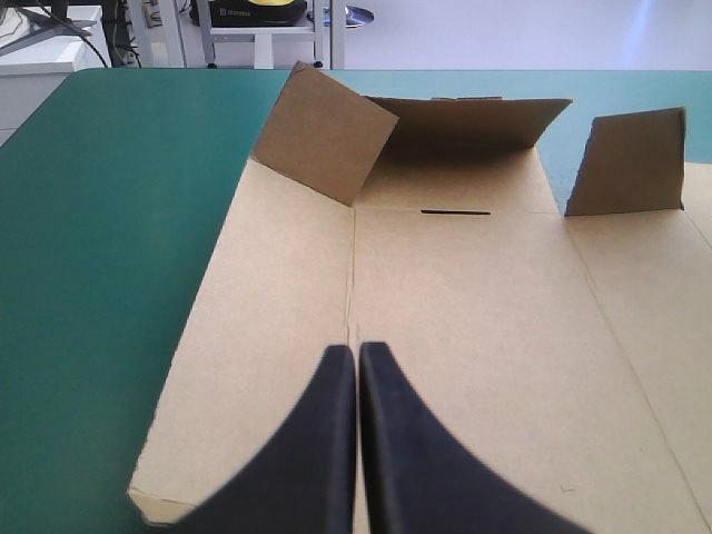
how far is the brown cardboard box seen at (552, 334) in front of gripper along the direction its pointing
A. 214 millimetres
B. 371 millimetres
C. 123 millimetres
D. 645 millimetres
A.

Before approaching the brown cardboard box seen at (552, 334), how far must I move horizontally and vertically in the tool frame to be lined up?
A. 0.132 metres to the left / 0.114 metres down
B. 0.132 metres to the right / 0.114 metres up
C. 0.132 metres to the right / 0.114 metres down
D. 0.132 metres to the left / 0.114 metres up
C.

